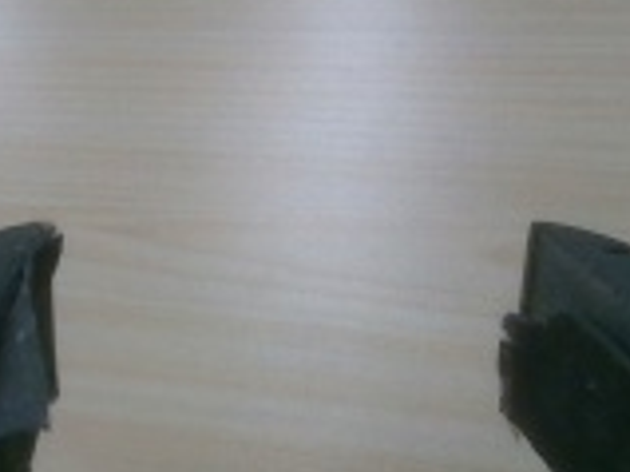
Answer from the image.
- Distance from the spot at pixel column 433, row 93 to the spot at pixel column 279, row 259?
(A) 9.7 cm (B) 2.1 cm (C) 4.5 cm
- A
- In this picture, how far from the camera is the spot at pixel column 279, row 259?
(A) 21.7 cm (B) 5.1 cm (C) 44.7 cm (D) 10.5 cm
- A
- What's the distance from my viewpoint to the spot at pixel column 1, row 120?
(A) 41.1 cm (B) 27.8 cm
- B
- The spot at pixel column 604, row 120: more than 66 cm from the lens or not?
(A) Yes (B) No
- B
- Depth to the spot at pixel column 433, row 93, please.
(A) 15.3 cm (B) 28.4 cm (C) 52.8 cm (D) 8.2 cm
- B
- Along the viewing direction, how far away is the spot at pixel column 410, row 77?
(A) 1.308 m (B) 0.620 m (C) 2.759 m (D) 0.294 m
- D
